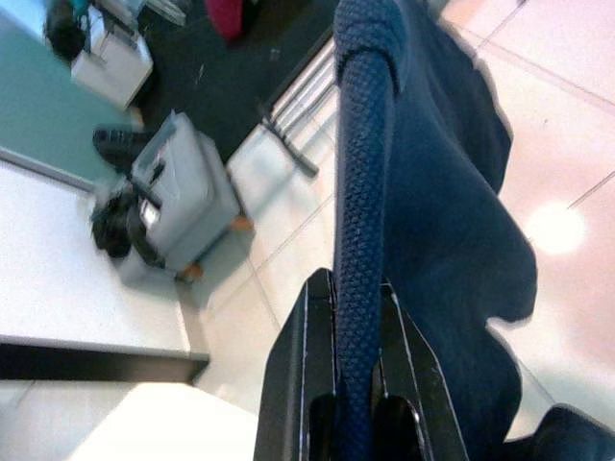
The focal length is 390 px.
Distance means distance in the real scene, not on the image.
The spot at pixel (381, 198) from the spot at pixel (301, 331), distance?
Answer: approximately 2.9cm
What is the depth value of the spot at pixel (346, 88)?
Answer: approximately 7.5cm
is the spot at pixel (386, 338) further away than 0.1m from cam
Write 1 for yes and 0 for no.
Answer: 0
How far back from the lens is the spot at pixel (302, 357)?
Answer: approximately 6.8cm
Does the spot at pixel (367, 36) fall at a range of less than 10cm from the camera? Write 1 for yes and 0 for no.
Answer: 1
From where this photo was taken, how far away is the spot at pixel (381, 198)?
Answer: approximately 7.0cm
